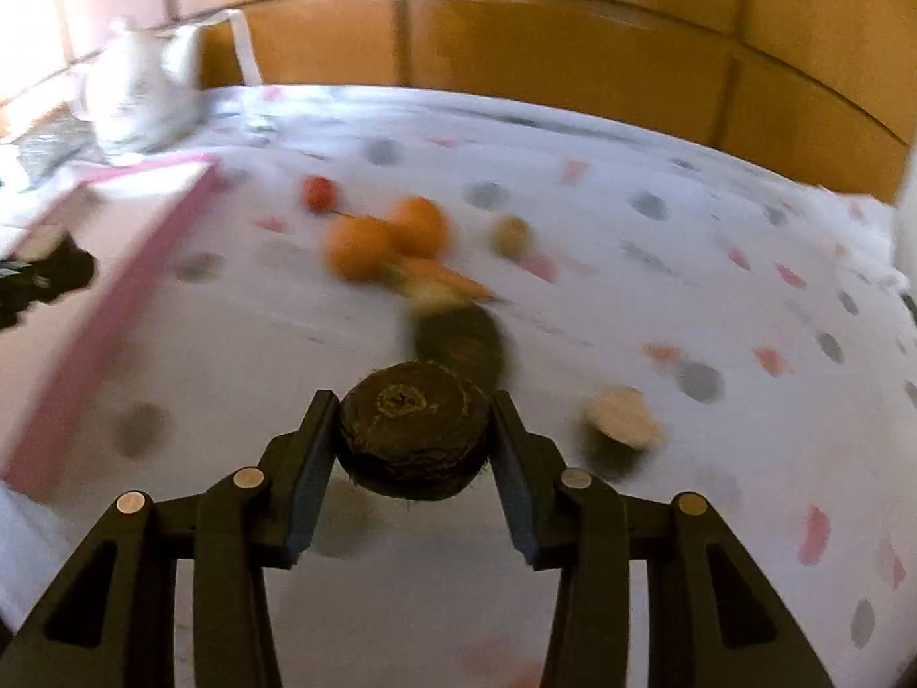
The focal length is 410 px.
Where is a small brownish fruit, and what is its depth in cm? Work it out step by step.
Location: (512, 233)
Edges: (493, 228), (532, 247)
Span in the image = √((532 - 493)² + (247 - 228)²) = 43 px
Physical span ≈ 2.7 cm
Depth = focal length × physical span / span in the image = 410 × 2.7 / 43 = 25.7 cm
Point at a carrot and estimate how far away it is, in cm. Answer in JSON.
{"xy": [450, 280], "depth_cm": 21.9}
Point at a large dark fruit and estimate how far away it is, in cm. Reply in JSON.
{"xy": [462, 342], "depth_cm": 16.7}
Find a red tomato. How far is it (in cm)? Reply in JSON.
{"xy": [318, 191], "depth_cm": 27.7}
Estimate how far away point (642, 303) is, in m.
0.220
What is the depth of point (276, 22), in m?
0.429
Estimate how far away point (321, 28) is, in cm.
42.5
